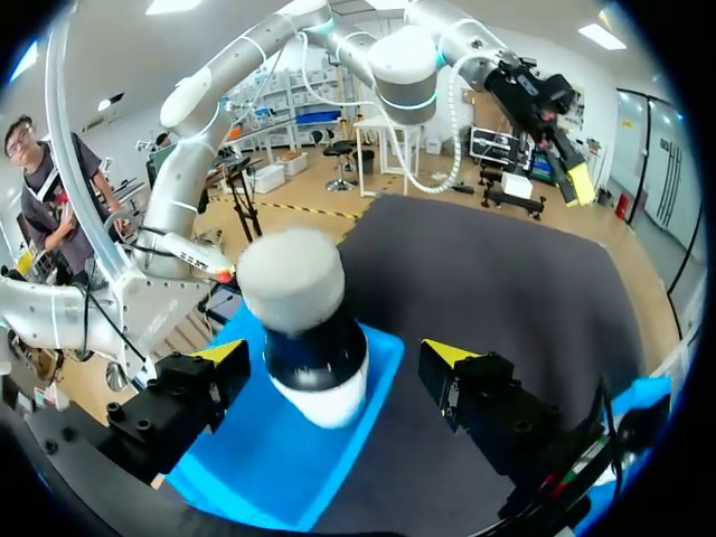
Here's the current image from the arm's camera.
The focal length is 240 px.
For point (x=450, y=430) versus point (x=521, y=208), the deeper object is point (x=521, y=208).
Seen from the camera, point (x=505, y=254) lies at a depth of 14.2in.
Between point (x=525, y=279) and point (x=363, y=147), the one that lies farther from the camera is point (x=363, y=147).
